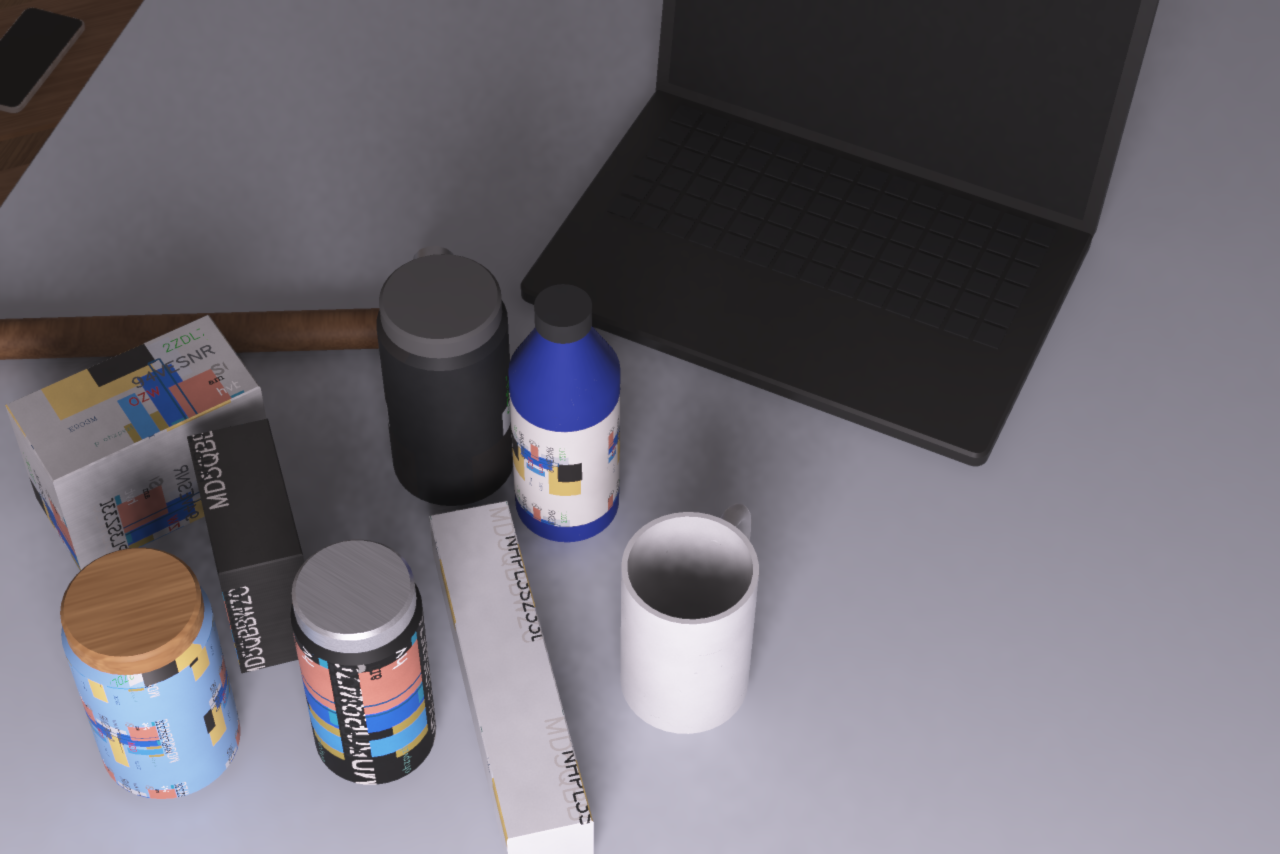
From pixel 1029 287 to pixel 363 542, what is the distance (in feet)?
1.62

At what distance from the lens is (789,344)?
1.32 metres

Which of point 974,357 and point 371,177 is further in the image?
point 371,177

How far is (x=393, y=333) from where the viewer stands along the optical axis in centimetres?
114.7

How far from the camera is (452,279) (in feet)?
3.82

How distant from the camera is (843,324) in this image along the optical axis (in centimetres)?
132.6

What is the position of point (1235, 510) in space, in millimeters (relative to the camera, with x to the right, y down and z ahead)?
(344, 48, 1256)

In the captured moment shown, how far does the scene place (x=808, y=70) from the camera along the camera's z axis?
139.3 centimetres

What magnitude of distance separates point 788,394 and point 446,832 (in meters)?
0.35

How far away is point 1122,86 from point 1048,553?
11.36 inches

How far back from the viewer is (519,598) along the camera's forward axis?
3.823ft

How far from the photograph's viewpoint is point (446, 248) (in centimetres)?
134.6

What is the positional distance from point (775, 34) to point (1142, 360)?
31.0cm

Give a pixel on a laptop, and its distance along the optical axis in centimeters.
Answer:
(861, 200), 139.2 centimeters

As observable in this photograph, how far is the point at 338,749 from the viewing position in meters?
1.11

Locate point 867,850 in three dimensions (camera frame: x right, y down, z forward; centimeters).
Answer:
(11.7, 21.7, 111.4)

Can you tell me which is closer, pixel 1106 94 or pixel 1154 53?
pixel 1106 94
